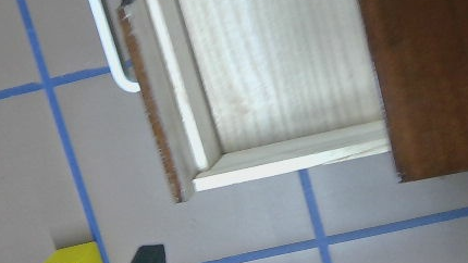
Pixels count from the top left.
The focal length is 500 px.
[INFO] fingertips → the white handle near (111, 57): 10.7 inches
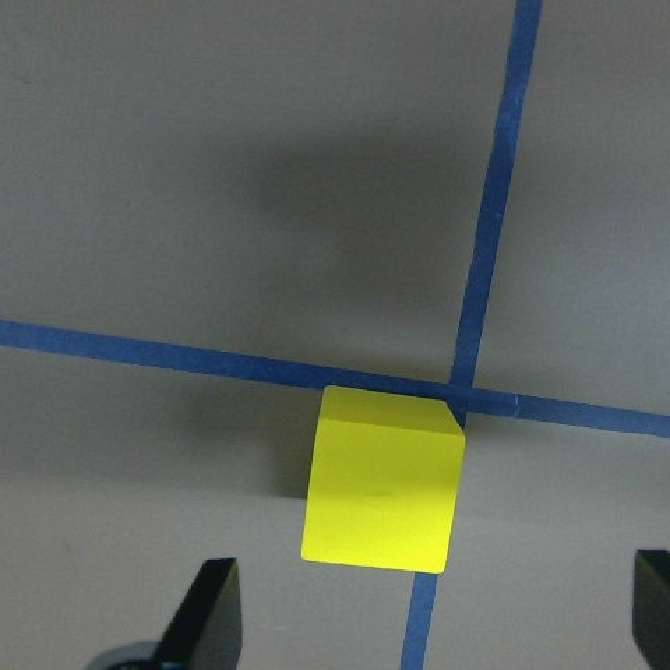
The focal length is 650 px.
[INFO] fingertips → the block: 2.3 inches
